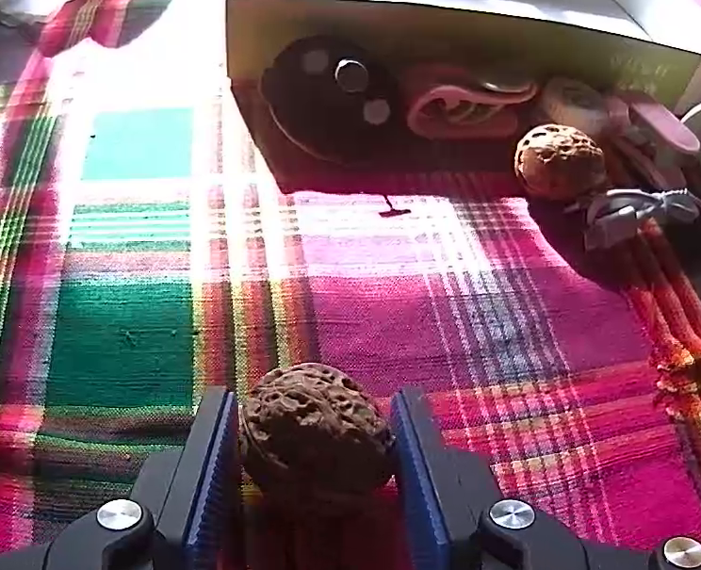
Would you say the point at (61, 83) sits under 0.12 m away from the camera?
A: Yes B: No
B
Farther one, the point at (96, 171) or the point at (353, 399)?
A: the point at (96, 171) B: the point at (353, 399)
A
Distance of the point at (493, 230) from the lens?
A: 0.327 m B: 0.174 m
B
